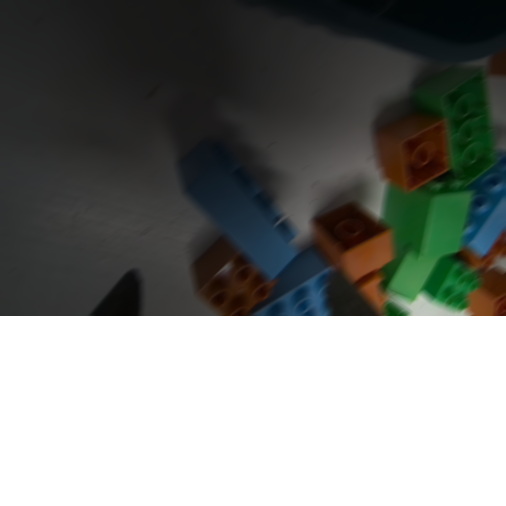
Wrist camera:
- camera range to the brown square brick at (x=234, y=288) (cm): 16
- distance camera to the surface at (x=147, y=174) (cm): 14
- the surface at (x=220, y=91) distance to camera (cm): 14
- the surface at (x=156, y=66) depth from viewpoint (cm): 12
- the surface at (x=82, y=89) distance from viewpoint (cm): 12
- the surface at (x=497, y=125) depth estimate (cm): 22
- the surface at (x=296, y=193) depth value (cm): 17
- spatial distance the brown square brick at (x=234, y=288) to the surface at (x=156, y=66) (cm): 11
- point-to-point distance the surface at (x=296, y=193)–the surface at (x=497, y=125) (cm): 17
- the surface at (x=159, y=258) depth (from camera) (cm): 16
